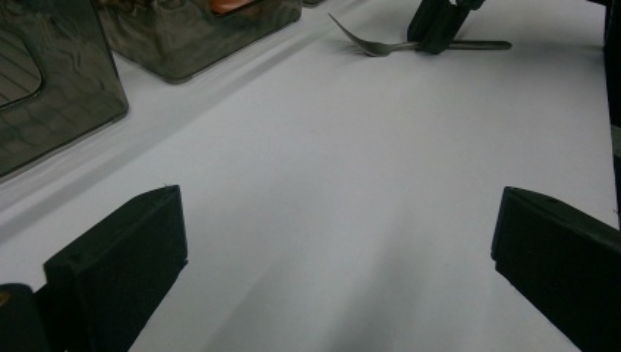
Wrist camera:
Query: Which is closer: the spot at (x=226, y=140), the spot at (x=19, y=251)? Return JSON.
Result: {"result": "spot at (x=19, y=251)"}
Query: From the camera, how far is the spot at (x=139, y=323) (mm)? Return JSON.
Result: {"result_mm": 68}
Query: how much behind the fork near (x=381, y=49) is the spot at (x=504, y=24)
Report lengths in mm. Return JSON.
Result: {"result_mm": 76}
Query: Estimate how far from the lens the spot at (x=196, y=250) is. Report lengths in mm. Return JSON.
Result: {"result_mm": 137}
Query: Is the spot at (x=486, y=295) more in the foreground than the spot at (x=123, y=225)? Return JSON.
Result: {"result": false}
